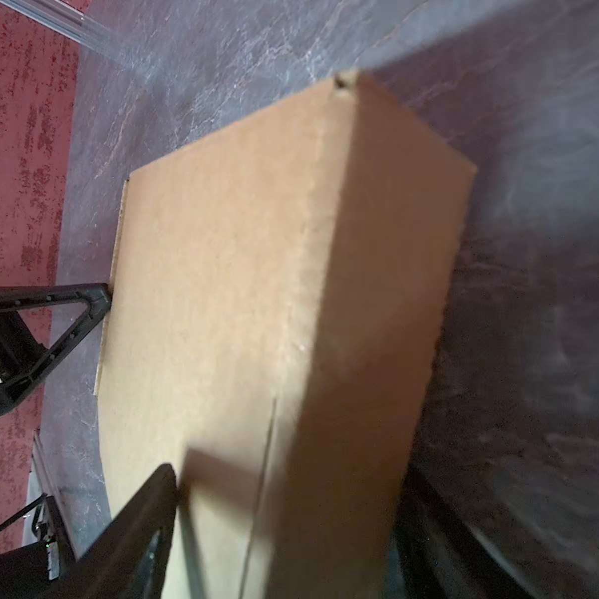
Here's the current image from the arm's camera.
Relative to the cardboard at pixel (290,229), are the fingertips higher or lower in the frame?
lower
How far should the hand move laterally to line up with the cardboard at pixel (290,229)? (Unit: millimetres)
right by 3
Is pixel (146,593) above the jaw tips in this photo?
no
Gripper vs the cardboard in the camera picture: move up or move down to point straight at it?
up
